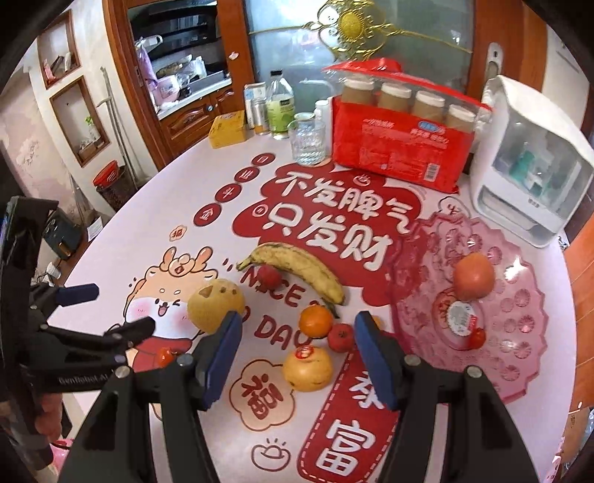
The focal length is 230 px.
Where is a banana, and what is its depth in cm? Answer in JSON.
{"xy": [297, 269], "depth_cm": 29.3}
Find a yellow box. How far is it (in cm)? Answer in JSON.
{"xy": [227, 130], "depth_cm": 54.6}
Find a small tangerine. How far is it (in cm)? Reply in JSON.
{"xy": [164, 357], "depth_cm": 23.6}
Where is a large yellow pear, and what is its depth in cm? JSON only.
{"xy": [215, 303], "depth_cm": 24.0}
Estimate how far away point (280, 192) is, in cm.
42.8
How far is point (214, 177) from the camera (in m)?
0.485
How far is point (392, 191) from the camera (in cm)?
41.1
